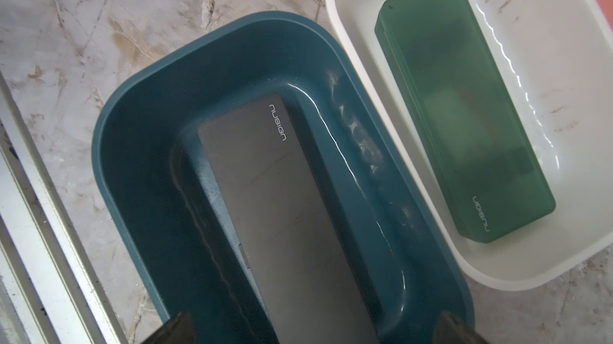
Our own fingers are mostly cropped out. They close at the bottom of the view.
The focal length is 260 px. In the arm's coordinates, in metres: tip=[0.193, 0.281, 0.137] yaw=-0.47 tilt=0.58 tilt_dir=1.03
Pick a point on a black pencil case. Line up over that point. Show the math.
Black pencil case: pixel (291, 240)
Where the gripper would land: (311, 271)
Error right in the picture ≈ -0.015 m
Error up in the picture ≈ 0.021 m
Picture right, in the arm's axes = (cos(yaw), sin(yaw)) = (cos(-0.47), sin(-0.47)) = (0.892, -0.453)
Picture up, in the arm's axes = (-sin(yaw), cos(yaw)) = (0.453, 0.892)
Move = error right × picture right + error up × picture up = -0.015 × (0.892, -0.453) + 0.021 × (0.453, 0.892) = (-0.004, 0.026) m
Target = tip + move = (0.193, 0.281) + (-0.004, 0.026) = (0.189, 0.307) m
Distance to move = √((-0.004)² + 0.026²) = 0.026 m
Lined up to begin with (within 0.02 m)? 0.026 ≥ 0.02, so no
